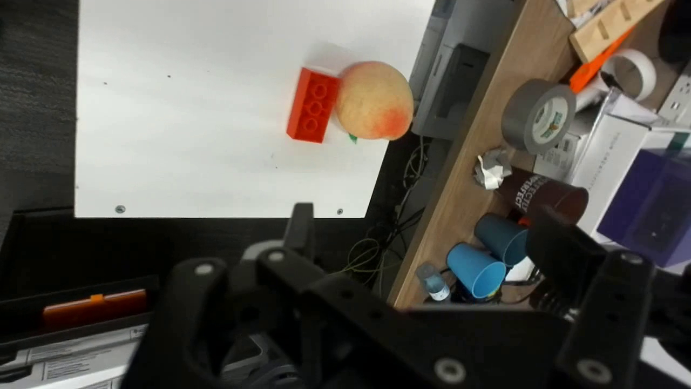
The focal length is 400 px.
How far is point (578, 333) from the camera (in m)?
0.077
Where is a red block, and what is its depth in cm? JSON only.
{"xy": [317, 85], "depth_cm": 35.8}
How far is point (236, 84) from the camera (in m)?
0.345
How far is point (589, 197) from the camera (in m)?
0.674
